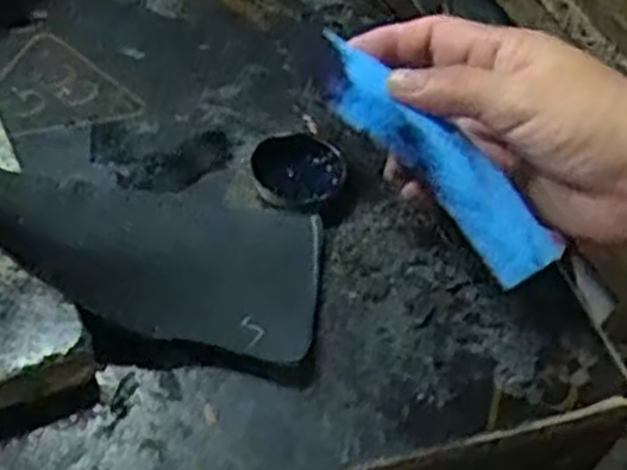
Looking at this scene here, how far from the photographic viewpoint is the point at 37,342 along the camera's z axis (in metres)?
0.290

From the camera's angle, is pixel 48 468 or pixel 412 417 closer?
pixel 48 468

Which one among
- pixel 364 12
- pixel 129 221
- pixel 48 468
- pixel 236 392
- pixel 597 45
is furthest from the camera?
pixel 597 45

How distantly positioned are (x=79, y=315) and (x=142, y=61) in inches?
6.77

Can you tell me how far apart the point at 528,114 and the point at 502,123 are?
0.010 metres

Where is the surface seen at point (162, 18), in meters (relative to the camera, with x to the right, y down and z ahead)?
(-0.080, -0.114, 0.454)

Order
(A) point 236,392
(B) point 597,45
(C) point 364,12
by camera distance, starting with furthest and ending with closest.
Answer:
(B) point 597,45 → (C) point 364,12 → (A) point 236,392

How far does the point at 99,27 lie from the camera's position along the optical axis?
444 millimetres

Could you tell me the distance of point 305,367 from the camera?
12.51 inches

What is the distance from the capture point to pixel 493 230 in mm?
329

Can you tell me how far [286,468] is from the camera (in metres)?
0.290

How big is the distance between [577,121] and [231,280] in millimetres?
142

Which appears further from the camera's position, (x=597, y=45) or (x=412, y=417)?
(x=597, y=45)

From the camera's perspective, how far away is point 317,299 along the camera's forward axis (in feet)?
1.111

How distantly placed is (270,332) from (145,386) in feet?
0.160

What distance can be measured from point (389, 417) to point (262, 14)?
0.250 meters

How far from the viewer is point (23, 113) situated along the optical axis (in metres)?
0.391

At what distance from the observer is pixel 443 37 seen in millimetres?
373

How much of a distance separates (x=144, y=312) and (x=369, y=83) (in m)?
0.128

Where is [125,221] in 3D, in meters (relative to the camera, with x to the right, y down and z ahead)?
(-0.075, -0.005, 0.345)

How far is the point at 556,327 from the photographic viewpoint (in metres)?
0.346

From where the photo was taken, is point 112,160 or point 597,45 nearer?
point 112,160

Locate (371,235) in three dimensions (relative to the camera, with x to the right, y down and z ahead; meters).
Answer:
(0.024, 0.000, 0.366)
